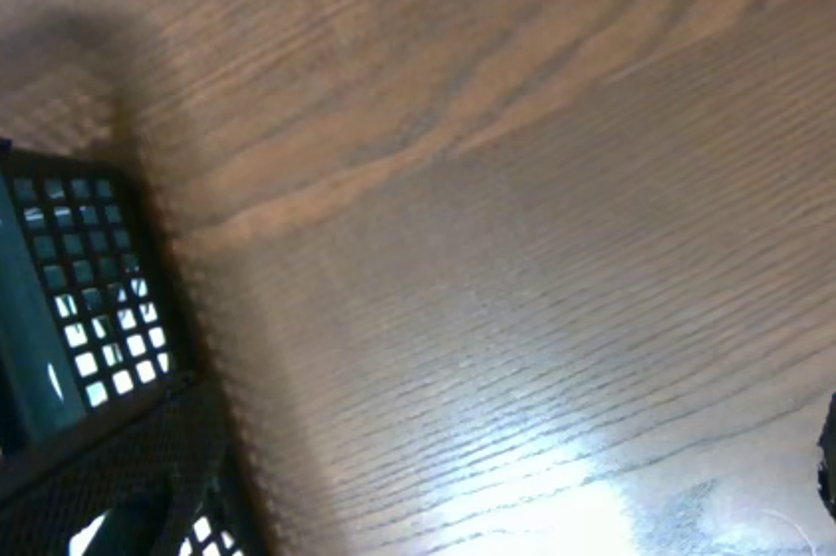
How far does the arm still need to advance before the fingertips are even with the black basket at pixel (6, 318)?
Around 192 mm forward.

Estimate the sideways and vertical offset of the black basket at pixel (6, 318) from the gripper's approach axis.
You'd move 257 mm left and 118 mm down.

